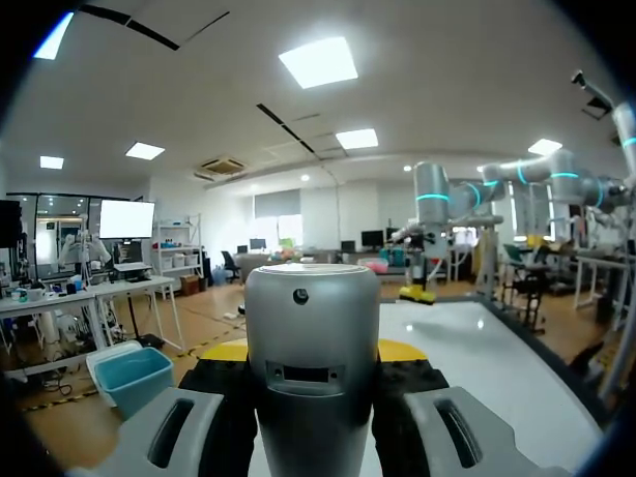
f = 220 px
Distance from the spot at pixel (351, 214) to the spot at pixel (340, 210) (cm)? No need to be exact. Just about 29 centimeters.
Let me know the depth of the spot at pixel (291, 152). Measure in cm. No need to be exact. Looks like 379 centimeters.
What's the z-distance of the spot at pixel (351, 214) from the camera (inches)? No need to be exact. Somewhere near 198 inches.
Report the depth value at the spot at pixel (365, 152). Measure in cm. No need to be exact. 383 centimeters from the camera.
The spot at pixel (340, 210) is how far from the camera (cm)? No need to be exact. 512 centimeters from the camera.
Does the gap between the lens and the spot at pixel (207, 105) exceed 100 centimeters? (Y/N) Y
